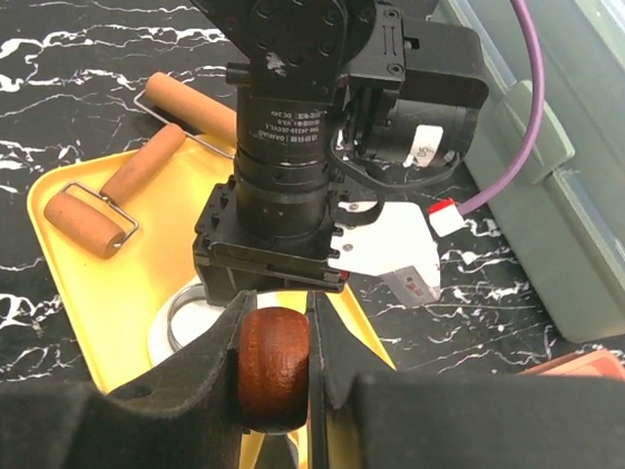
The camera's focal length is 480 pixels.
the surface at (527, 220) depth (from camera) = 50.7 centimeters
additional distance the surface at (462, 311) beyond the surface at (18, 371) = 15.0 centimeters
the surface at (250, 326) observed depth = 10.5 centimeters
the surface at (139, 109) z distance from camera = 46.9 centimeters
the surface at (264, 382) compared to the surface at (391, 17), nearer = the surface at (264, 382)
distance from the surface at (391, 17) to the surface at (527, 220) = 34.2 centimeters
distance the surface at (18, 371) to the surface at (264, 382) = 31.7 centimeters
